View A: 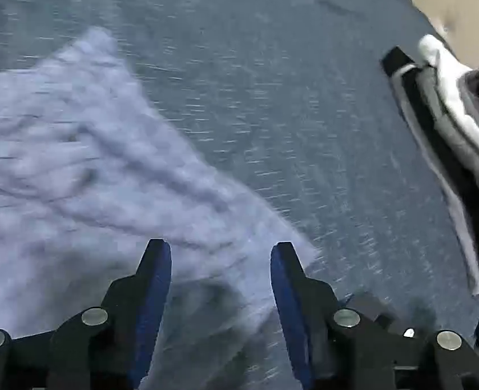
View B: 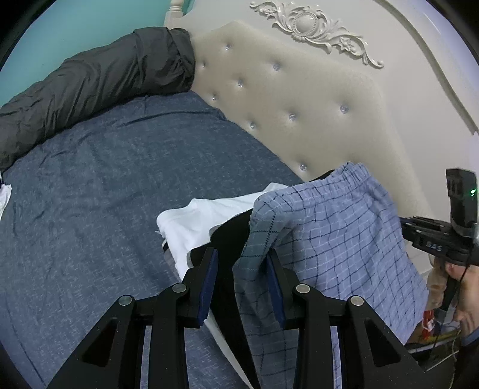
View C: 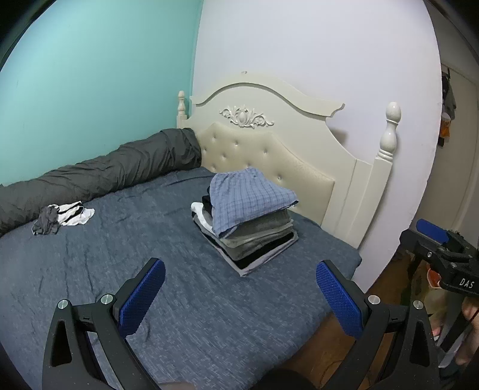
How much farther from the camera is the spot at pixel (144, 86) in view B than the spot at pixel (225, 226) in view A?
23.7 cm
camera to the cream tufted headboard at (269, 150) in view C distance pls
about 79.5 cm
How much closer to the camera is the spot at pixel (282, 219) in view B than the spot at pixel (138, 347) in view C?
17.5 cm
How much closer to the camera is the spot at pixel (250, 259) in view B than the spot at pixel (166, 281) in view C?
38.2 cm
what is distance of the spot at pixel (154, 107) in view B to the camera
about 47.6 cm
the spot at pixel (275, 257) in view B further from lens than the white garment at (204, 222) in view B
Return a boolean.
false
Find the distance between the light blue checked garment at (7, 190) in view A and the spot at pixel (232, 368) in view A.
about 16.3 cm
